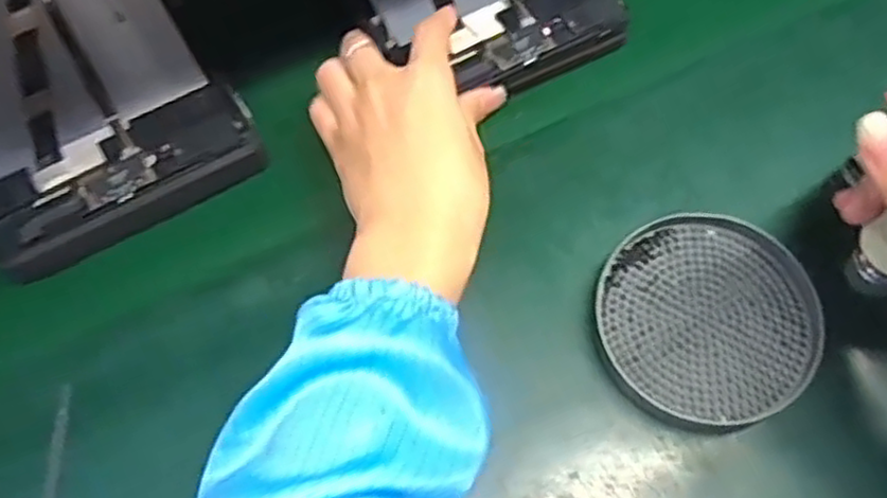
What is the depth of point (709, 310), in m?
0.387
